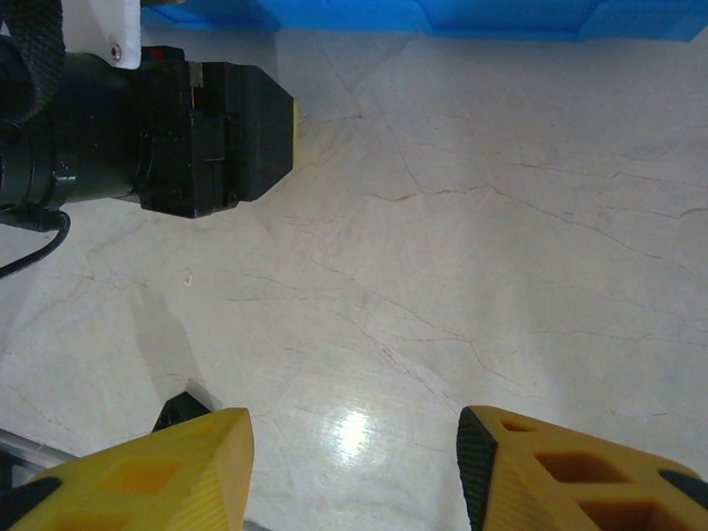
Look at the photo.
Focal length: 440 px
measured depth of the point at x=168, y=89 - 0.16 metres
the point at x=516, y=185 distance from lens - 0.23 metres
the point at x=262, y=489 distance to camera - 0.30 metres
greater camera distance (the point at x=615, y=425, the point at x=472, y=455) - The point at x=615, y=425
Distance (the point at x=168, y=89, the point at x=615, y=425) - 0.26 metres
